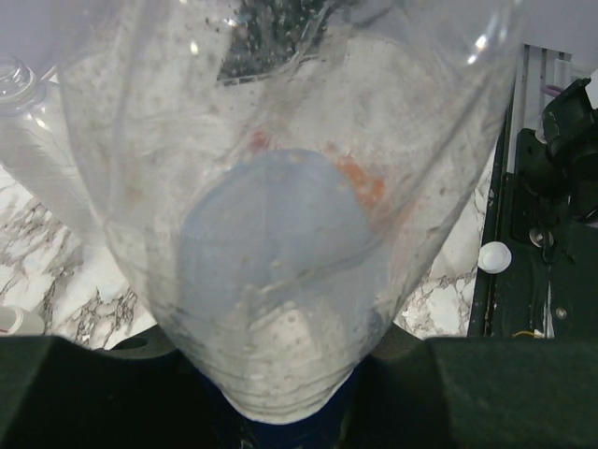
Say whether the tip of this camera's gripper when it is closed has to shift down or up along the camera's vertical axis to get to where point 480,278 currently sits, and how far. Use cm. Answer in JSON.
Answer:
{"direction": "down", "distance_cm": 4.2}

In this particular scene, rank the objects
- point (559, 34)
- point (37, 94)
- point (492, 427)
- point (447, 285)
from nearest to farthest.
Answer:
point (492, 427), point (37, 94), point (447, 285), point (559, 34)

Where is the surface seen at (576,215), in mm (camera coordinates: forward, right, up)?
(488, 370, 18)

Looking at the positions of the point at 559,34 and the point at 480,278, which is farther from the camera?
the point at 559,34

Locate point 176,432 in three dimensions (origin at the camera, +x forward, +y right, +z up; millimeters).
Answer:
(37, -13, -21)

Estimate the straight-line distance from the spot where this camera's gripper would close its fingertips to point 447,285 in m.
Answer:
0.35

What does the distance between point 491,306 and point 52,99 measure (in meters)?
0.50

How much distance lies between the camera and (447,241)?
0.47 metres

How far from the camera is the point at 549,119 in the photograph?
0.43 m

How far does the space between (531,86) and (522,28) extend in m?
0.10

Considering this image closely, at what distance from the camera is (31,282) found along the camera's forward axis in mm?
430

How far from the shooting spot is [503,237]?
474mm

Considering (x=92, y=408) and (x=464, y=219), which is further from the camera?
(x=464, y=219)

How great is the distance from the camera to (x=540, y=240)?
1.544 ft

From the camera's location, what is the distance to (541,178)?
47.8 cm

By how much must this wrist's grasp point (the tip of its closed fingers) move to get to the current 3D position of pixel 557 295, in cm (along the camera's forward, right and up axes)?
(28.8, 31.5, -6.1)

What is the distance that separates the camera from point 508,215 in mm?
489

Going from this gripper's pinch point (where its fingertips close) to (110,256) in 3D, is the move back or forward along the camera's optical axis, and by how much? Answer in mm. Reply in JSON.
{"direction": "forward", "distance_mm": 299}

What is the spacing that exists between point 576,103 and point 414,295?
0.28m

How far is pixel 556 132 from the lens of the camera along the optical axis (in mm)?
417

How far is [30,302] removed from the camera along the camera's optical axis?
0.42 meters

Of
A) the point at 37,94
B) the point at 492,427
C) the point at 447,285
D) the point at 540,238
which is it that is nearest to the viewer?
the point at 492,427

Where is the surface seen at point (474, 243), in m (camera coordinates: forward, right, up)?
(0.471, 0.222, -0.019)

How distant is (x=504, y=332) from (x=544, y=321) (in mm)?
52

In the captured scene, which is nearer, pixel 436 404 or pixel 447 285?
pixel 436 404

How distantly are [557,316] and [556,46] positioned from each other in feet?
1.63

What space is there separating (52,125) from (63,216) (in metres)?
0.12
